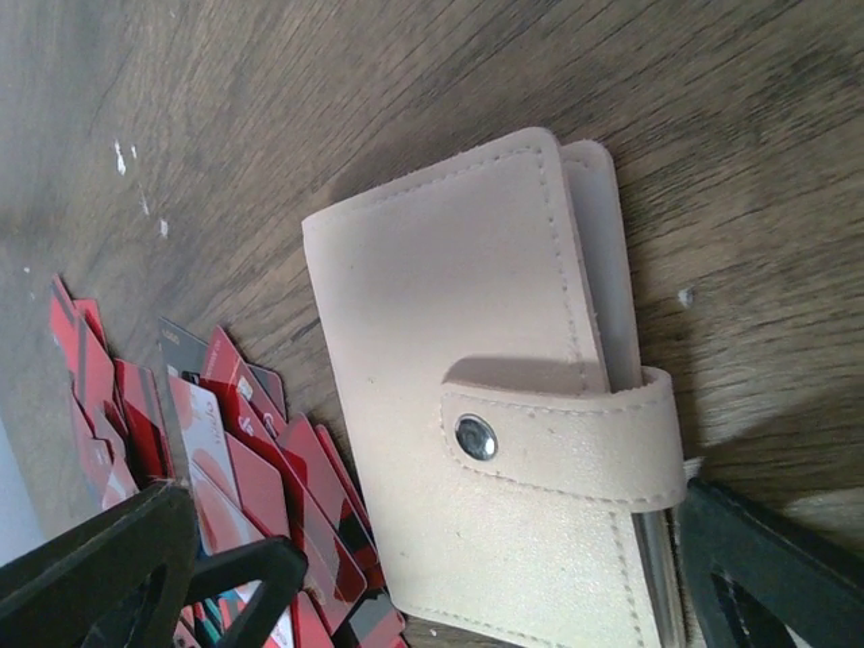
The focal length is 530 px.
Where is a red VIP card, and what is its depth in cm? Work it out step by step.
Location: (299, 442)
Edge pixels: (287, 424), (375, 565)
Span in pixels = √((375 - 287)² + (565 - 424)²) = 166 px
Physical span ≈ 5.5 cm
Depth = focal length · physical span / span in pixels = 530 · 5.5 / 166 = 17.6 cm
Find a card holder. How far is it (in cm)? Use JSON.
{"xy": [508, 469], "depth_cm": 10.0}
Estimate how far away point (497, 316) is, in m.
0.10
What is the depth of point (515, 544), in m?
0.11
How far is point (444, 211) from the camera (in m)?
0.10
